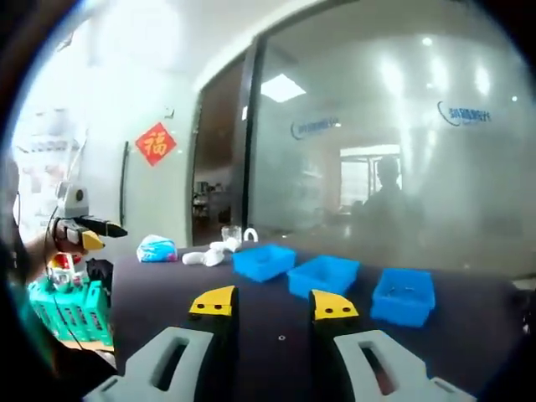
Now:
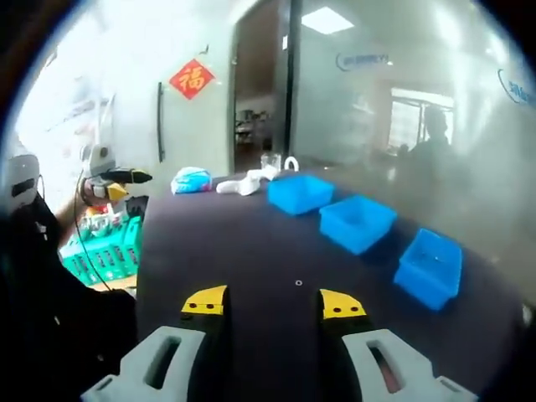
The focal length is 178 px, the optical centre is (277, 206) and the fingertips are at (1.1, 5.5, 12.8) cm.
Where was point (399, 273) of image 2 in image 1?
[375, 308]
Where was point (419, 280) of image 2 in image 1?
[395, 306]
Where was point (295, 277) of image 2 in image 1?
[277, 333]
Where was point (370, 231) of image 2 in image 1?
[338, 282]
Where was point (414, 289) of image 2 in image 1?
[393, 317]
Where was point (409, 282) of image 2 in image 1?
[387, 313]
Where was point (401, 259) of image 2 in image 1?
[374, 295]
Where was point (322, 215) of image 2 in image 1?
[290, 277]
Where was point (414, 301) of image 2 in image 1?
[395, 326]
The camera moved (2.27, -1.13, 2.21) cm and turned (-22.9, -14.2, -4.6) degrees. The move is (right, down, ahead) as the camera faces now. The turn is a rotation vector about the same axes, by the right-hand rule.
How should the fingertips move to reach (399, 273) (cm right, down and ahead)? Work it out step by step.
Match in image 1: (375, 308)
Lens distortion: too large to triangulate
Estimated depth: about 22.3 cm
Right of the camera: about 19.8 cm
Down from the camera: about 10.8 cm
From the fingertips = (right, down, depth) - fingertips = (19.8, 10.8, 22.3) - (1.1, 5.5, 12.8) = (18.7, 5.3, 9.5) cm
Would the fingertips close on that exact spot? no
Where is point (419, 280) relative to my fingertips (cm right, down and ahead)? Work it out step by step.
Match in image 1: (395, 306)
Lens distortion: too large to triangulate
Estimated depth: about 19.0 cm
Right of the camera: about 21.6 cm
Down from the camera: about 11.2 cm
From the fingertips = (right, down, depth) - fingertips = (21.6, 11.2, 19.0) - (1.1, 5.5, 12.8) = (20.5, 5.7, 6.2) cm
Would the fingertips close on that exact spot? no
